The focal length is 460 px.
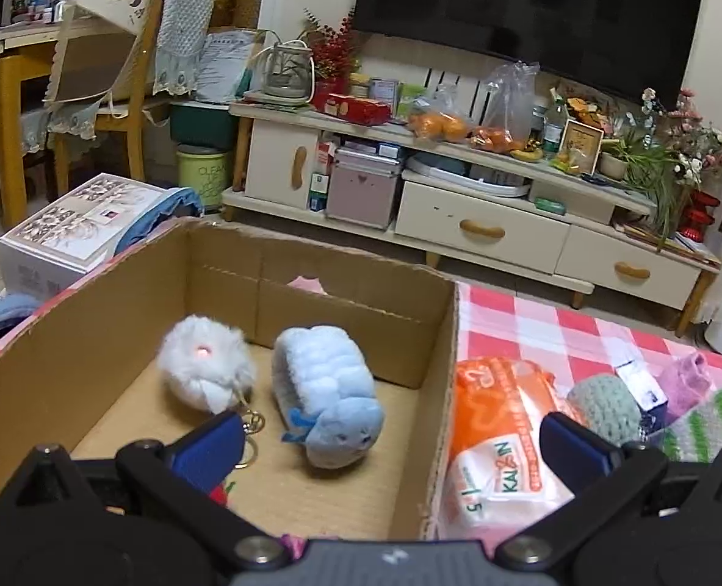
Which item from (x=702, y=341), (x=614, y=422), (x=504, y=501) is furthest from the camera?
(x=702, y=341)

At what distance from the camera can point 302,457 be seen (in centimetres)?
28.2

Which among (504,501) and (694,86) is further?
(694,86)

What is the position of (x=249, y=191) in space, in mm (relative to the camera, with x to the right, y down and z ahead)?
(-394, -359, 1545)

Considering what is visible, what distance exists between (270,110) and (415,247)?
663 millimetres

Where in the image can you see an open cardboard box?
(434,370)

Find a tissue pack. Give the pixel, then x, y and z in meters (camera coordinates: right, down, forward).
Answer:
(495, 461), at (0.070, 0.089, 0.220)

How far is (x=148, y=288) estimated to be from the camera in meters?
0.300

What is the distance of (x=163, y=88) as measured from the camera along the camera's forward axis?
1327 millimetres

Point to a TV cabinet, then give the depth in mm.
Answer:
[489, 211], 1357 mm

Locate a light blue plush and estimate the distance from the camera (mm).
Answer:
(330, 394), 262 mm

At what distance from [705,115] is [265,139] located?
163.2 centimetres

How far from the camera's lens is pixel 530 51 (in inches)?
51.65

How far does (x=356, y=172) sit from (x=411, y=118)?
245mm

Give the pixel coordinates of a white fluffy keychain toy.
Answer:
(208,364)

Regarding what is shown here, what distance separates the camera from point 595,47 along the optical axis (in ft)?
4.063

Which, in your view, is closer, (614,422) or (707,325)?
(614,422)

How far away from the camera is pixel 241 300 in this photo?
350mm

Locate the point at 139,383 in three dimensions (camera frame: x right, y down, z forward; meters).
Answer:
(-0.168, 0.066, 0.309)

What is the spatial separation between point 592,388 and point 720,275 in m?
1.461

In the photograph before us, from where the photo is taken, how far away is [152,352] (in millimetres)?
329

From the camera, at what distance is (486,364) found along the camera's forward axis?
280 mm
